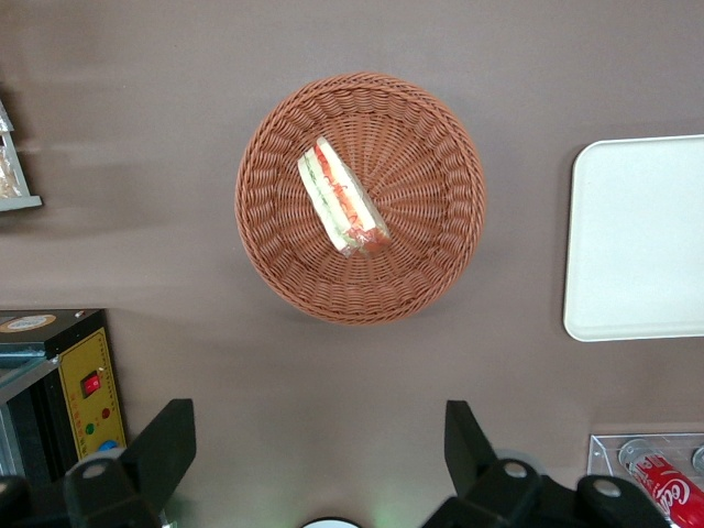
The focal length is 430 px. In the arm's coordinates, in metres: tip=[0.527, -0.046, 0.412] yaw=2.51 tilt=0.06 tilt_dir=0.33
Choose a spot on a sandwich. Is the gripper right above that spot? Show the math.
Sandwich: at (342, 198)
Where the gripper would land: (355, 241)
Error right in the image ≈ -0.010 m
Error up in the image ≈ 0.062 m
Image right, in the arm's axes = (cos(yaw), sin(yaw)) = (cos(2.51), sin(2.51)) = (-0.807, 0.590)
Image up, in the arm's axes = (-sin(yaw), cos(yaw)) = (-0.590, -0.807)
Move = error right × image right + error up × image up = -0.010 × (-0.807, 0.590) + 0.062 × (-0.590, -0.807) = (-0.029, -0.056) m
Target = tip + move = (0.527, -0.046) + (-0.029, -0.056) = (0.498, -0.102) m
Length of the move = √((-0.029)² + (-0.056)²) = 0.063 m
Lined up (within 0.02 m)? 0.063 ≥ 0.02, so no
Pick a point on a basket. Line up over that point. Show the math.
Basket: at (429, 265)
Where the gripper would land: (355, 241)
Error right in the image ≈ 0.094 m
Error up in the image ≈ -0.028 m
Image right, in the arm's axes = (cos(yaw), sin(yaw)) = (cos(2.51), sin(2.51)) = (-0.807, 0.590)
Image up, in the arm's axes = (-sin(yaw), cos(yaw)) = (-0.590, -0.807)
Move = error right × image right + error up × image up = 0.094 × (-0.807, 0.590) + (-0.028) × (-0.590, -0.807) = (-0.059, 0.078) m
Target = tip + move = (0.527, -0.046) + (-0.059, 0.078) = (0.468, 0.032) m
Length of the move = √((-0.059)² + 0.078²) = 0.098 m
Lined up before moving (within 0.02 m)? 0.098 ≥ 0.02, so no
